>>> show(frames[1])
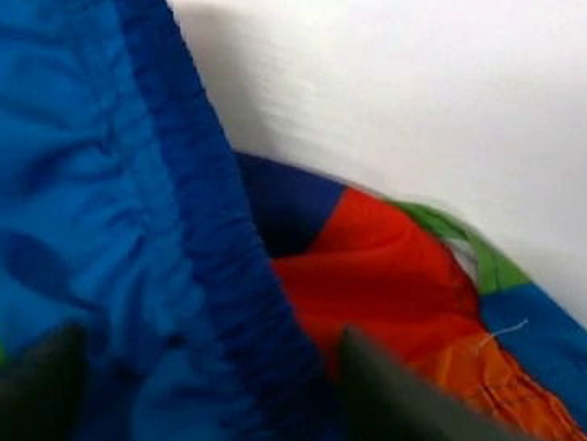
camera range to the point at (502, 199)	0.186m
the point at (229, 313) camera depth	0.129m
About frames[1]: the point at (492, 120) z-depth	0.186m
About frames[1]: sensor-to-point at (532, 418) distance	0.147m
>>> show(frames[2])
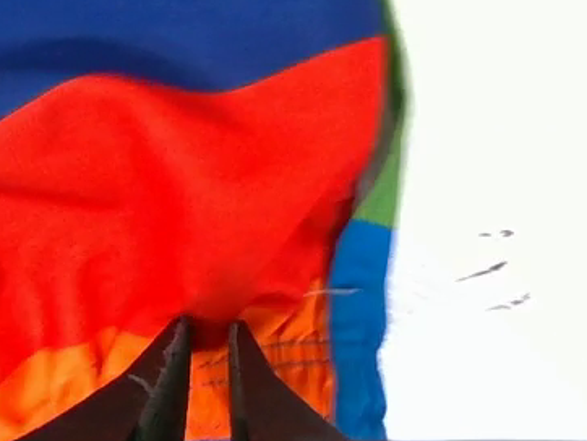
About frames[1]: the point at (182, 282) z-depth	0.128m
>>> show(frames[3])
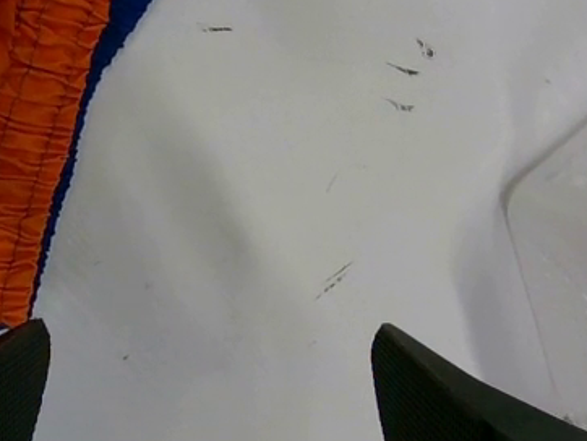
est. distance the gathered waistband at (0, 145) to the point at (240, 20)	0.089m
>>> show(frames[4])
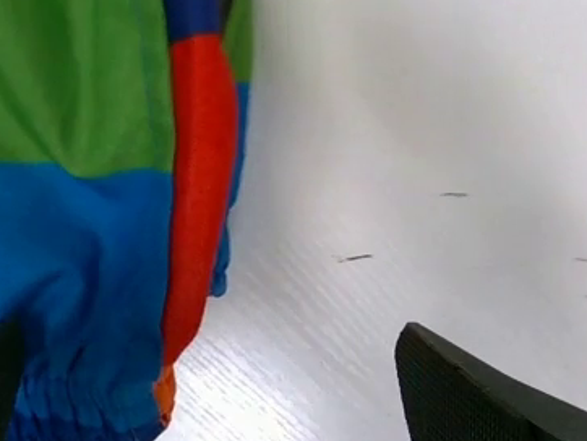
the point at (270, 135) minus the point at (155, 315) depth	0.056m
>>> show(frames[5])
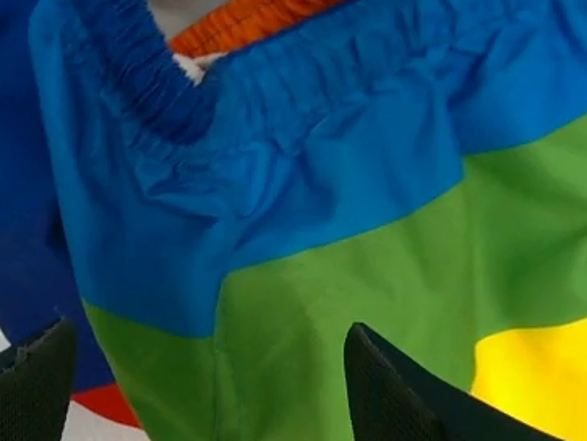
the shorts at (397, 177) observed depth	0.197m
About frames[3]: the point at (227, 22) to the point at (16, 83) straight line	0.076m
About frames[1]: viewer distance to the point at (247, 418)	0.128m
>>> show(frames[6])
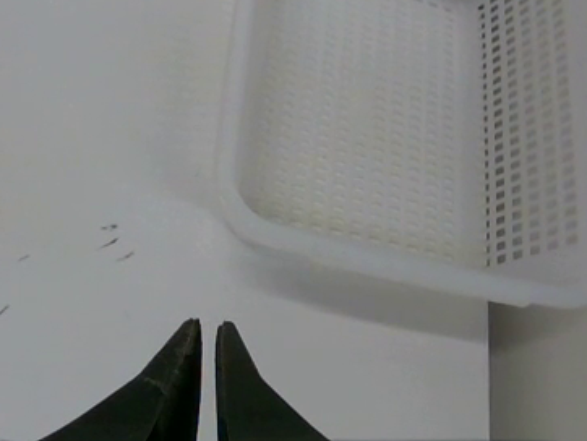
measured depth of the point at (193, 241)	0.443m
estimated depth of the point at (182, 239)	0.440m
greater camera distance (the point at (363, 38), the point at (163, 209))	the point at (363, 38)
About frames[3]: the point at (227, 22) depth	0.207m
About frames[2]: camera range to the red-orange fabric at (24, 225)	0.159m
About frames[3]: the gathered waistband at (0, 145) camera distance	0.158m
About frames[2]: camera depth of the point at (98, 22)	0.159m
